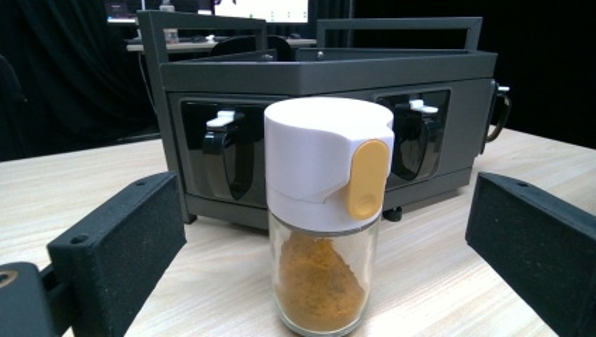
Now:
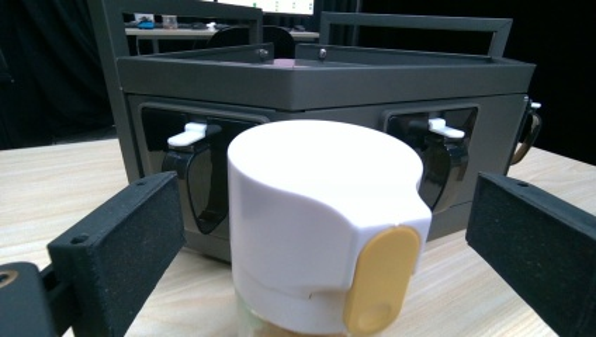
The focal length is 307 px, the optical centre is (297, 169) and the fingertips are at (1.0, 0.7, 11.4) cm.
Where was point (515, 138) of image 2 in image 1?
[487, 116]
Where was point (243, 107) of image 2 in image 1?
[263, 95]
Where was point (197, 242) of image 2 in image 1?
[226, 213]
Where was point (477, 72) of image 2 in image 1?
[448, 61]
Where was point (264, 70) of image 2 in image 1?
[278, 66]
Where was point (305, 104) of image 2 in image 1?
[311, 90]
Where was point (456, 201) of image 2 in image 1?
[436, 171]
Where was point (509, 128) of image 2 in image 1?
[480, 107]
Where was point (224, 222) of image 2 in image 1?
[249, 191]
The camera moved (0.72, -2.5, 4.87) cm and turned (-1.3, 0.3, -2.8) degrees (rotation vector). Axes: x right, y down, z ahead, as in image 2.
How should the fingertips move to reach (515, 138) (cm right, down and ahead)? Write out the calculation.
Match in image 1: (487, 116)
Lens distortion: small
Without the rotation = (487, 116) rotated by (1.3, -0.3, 2.8) degrees = (488, 118)
Shift in x = 488 - 515 = -27 px
Pixels from centre = 488 - 297 = 191 px
Depth = (focal length × move right - pixels from centre × move ahead) / shift = (307 × 0.72 - 191 × 4.87) / (-27) = (221.04 - 930.17) / (-27) = -709.13 / (-27) = 26.3 cm
Right of the camera ≈ 18.9 cm
Down from the camera ≈ -2.7 cm
Offset = (right, down, depth) - fingertips = (18.9, -2.7, 26.3) - (1.0, 0.7, 11.4) = (17.9, -3.4, 14.9) cm
Would the fingertips close on that exact spot? no
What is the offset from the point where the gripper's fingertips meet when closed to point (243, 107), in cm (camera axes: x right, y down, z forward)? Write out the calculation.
Match in image 1: (263, 95)
Lens distortion: small
Without the rotation = (263, 95) rotated by (1.3, -0.3, 2.8) degrees = (265, 86)
Shift in x = 265 - 243 = 22 px
Pixels from centre = 265 - 297 = -32 px
Depth = (focal length × move right - pixels from centre × move ahead) / shift = (307 × 0.72 - (-32) × 4.87) / 22 = (221.04 - (-155.84)) / 22 = 376.88 / 22 = 17.1 cm
Right of the camera = (x - centre x) × depth / focal length = (243 - 297) × 17.1 / 307 = -3.0 cm
Down from the camera = (y - centre y) × depth / focal length = (107 - 169) × 17.1 / 307 = -3.5 cm
Offset = (right, down, depth) - fingertips = (-3.0, -3.5, 17.1) - (1.0, 0.7, 11.4) = (-4.0, -4.2, 5.7) cm
Would the fingertips close on that exact spot? no
